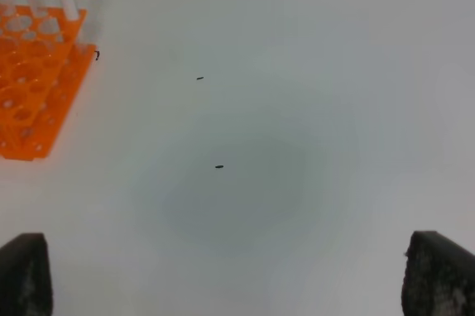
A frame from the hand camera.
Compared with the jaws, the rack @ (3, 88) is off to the left.
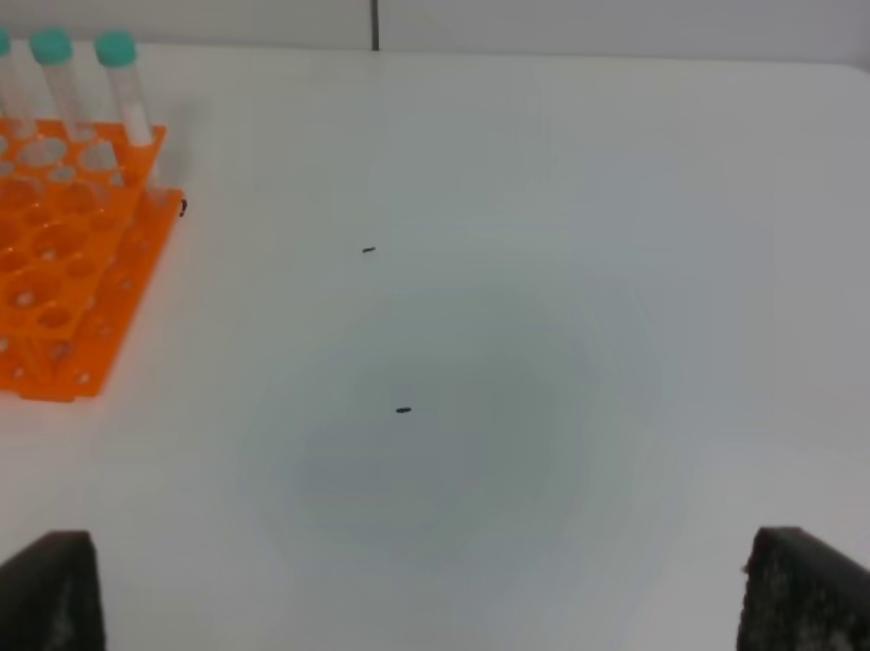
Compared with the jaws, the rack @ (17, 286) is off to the left.
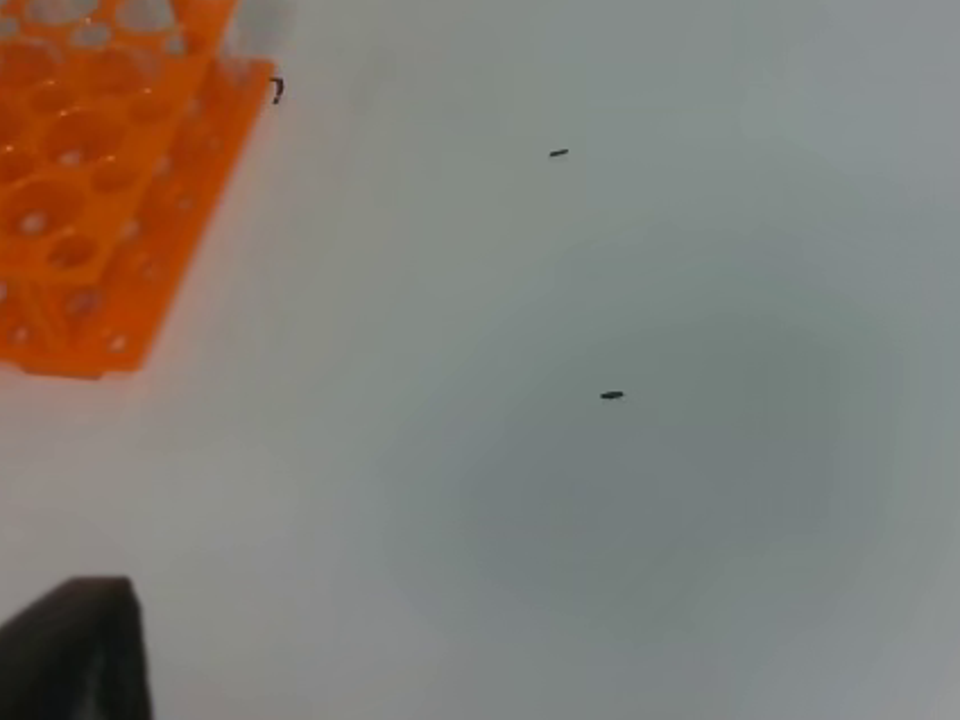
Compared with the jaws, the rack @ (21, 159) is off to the left.
